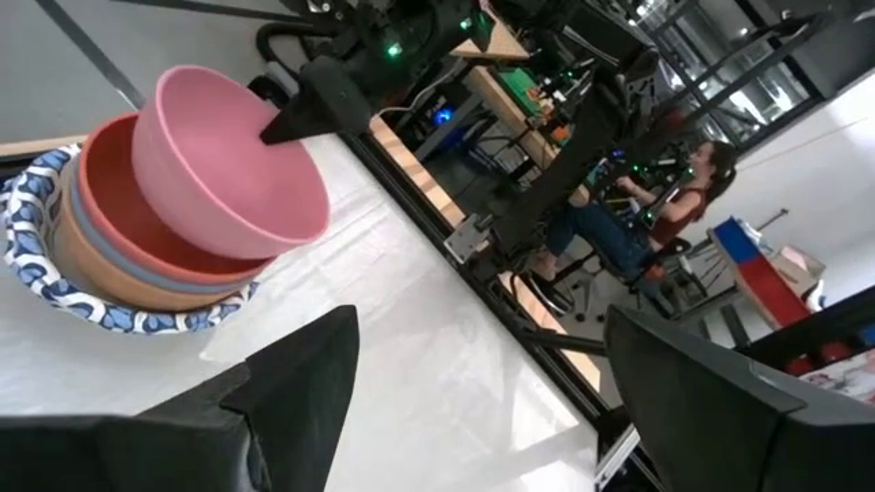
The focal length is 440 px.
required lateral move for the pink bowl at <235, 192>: left
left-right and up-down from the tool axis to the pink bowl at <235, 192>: 17.8 cm left / 2.4 cm down
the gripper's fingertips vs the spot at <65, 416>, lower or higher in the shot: higher
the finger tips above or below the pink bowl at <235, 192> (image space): below
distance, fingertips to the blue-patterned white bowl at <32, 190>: 37.9 cm
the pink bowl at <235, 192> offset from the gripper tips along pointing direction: 25.7 cm
